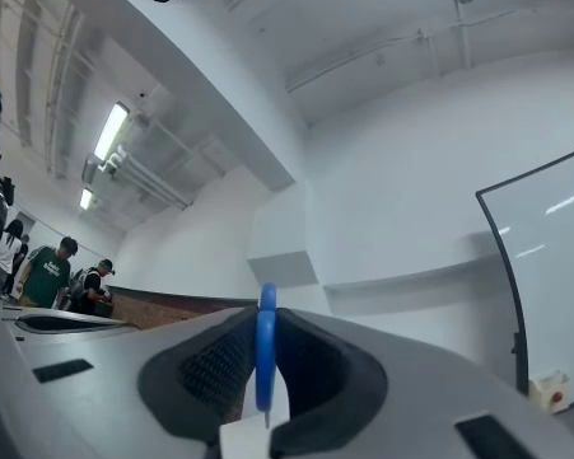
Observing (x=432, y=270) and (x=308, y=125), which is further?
(x=308, y=125)

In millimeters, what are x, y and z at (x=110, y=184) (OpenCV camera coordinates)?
(-3510, -825, 2888)

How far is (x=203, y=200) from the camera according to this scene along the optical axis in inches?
99.50

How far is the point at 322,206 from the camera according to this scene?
1278 mm

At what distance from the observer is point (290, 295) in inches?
41.81

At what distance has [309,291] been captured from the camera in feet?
3.319

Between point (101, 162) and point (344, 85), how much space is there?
10.904ft

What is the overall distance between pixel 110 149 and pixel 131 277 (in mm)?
2227

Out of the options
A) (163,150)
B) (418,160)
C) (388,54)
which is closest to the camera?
(418,160)

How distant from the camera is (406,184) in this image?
1010 mm

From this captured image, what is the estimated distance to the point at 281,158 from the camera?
45.86 inches

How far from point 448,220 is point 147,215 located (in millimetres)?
4950

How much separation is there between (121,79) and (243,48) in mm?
1914

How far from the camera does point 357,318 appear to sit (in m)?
0.981

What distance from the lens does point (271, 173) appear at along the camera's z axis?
1.213 meters

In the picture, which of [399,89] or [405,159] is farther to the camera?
[399,89]

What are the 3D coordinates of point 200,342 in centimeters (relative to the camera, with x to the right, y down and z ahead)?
(-3.3, 4.5, 6.7)

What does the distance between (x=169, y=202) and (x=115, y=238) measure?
3.713 m

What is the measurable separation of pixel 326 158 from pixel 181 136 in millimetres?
1925

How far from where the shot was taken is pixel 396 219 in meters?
0.961

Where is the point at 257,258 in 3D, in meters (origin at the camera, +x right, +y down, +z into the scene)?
(-0.169, 0.172, 1.112)

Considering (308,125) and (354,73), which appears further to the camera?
(308,125)

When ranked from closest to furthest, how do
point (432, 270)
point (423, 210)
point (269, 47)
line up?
point (432, 270)
point (423, 210)
point (269, 47)
